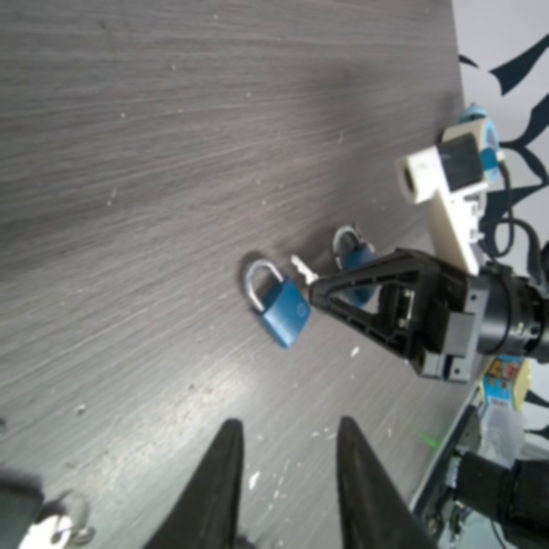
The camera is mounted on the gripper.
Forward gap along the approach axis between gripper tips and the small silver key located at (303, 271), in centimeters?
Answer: 16.0 cm
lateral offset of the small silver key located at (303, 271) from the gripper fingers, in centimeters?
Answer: right 1.7 cm
